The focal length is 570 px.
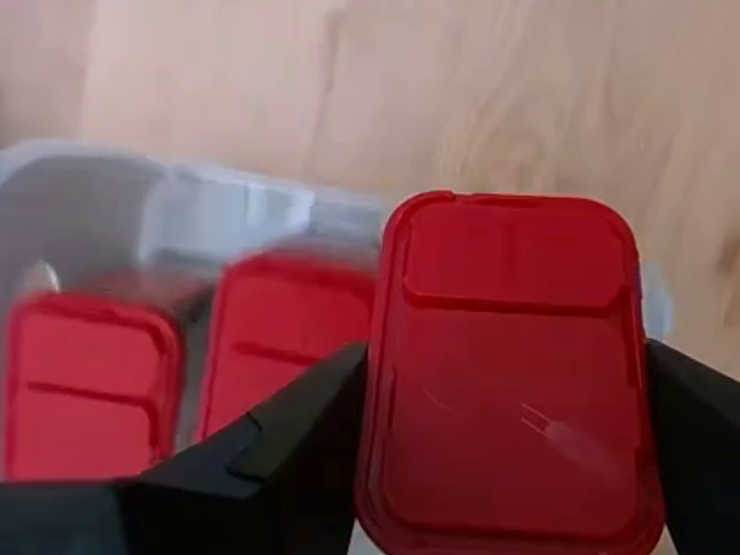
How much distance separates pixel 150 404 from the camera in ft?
0.547

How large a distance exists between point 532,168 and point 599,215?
143mm

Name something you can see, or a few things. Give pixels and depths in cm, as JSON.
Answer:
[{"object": "red blocky container", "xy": [508, 376], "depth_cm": 8.8}]

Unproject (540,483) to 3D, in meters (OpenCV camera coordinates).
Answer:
(0.025, 0.031, 0.082)

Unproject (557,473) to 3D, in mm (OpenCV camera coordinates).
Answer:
(28, 29, 82)

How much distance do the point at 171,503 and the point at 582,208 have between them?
0.080 meters

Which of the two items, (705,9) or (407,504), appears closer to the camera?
(407,504)

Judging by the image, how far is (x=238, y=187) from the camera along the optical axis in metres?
0.243

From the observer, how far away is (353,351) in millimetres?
100

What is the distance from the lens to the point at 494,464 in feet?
0.276

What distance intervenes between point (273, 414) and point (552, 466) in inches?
1.63

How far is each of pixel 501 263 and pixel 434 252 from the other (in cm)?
1.2

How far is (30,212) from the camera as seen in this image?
24.9 centimetres

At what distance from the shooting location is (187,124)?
0.240m

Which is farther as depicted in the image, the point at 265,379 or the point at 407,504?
the point at 265,379

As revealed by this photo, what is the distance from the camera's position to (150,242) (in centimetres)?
24.9

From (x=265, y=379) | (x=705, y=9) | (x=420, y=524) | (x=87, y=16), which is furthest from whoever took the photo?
(x=87, y=16)

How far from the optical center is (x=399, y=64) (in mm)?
229
